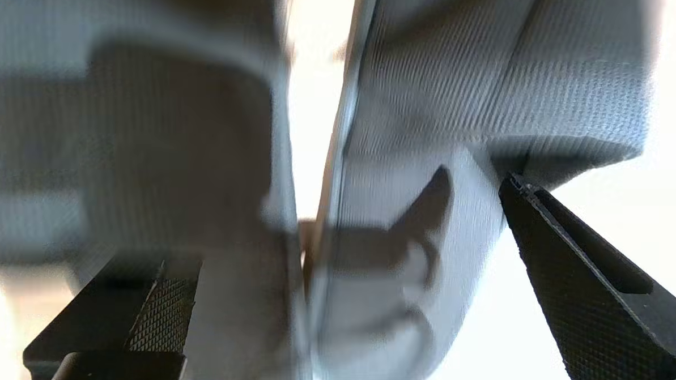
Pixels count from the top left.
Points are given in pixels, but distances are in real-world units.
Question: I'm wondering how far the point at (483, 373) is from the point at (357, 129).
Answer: Approximately 0.158 m

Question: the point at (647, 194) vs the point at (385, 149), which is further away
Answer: The point at (647, 194)

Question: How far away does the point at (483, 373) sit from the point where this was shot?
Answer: Approximately 0.200 m

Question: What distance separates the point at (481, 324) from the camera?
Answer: Approximately 0.185 m

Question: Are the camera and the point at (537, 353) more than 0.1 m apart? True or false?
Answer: True

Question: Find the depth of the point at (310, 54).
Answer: Approximately 0.129 m

